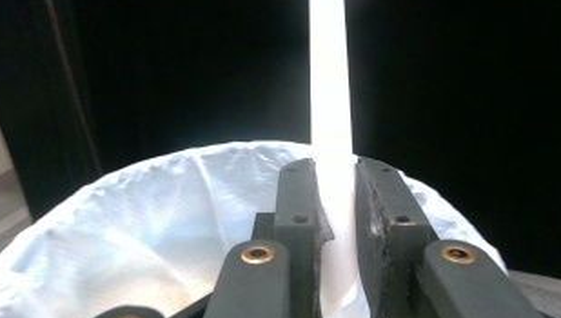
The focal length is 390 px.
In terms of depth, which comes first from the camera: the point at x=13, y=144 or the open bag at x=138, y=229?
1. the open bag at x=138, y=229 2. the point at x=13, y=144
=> 1. the open bag at x=138, y=229
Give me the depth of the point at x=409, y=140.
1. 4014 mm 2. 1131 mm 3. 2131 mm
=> 2. 1131 mm
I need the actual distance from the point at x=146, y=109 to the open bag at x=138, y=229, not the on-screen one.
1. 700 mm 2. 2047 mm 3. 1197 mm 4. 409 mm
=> 3. 1197 mm
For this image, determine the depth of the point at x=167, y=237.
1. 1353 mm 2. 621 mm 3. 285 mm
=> 3. 285 mm
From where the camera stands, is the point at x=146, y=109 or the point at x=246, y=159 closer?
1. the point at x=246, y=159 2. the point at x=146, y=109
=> 1. the point at x=246, y=159
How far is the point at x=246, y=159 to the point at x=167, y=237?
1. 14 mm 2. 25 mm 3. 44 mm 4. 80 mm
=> 4. 80 mm
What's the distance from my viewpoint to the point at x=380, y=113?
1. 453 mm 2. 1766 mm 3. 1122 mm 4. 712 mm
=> 3. 1122 mm
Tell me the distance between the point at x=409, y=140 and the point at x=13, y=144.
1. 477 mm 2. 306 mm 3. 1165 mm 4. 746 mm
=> 3. 1165 mm
